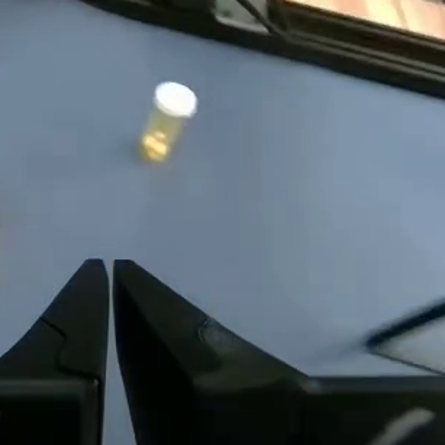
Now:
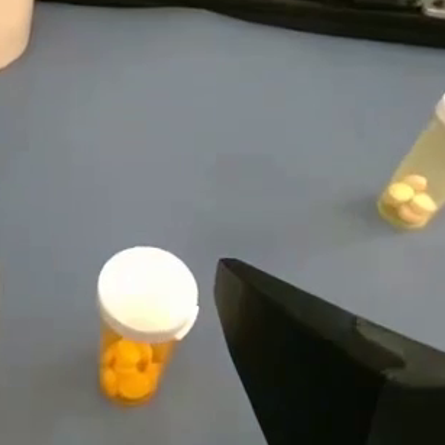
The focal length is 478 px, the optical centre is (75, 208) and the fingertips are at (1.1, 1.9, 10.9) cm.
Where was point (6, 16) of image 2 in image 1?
out of view
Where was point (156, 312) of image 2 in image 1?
out of view
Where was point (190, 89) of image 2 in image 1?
[45, 62]
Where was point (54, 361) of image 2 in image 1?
out of view
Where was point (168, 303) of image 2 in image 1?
out of view
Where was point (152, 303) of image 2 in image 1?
out of view
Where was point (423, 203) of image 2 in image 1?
[158, 148]
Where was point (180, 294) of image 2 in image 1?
out of view
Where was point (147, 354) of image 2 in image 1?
out of view
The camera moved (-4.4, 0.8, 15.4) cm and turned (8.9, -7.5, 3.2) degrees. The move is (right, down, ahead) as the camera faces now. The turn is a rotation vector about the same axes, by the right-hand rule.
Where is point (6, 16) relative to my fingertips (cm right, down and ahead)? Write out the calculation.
Match in image 1: out of view, so can't triangulate
Depth by eye ≈ 28.3 cm
Right of the camera = (x − centre x) × depth ÷ focal length = (6 − 75) × 28.3 ÷ 478 = -4.1 cm
Down from the camera = (y − centre y) × depth ÷ focal length = (16 − 208) × 28.3 ÷ 478 = -11.4 cm
From the fingertips = (right, down, depth) − fingertips = (-4.1, -11.4, 28.3) − (1.1, 1.9, 10.9) = (-5.2, -13.3, 17.4) cm
Between the fingers? no
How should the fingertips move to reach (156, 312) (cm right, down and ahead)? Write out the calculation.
Match in image 1: out of view, so can't triangulate
Depth by eye ≈ 12.4 cm
Right of the camera = (x − centre x) × depth ÷ focal length = (156 − 75) × 12.4 ÷ 478 = 2.1 cm
Down from the camera = (y − centre y) × depth ÷ focal length = (312 − 208) × 12.4 ÷ 478 = 2.7 cm
From the fingertips = (right, down, depth) − fingertips = (2.1, 2.7, 12.4) − (1.1, 1.9, 10.9) = (1.0, 0.8, 1.5) cm
Between the fingers? maybe
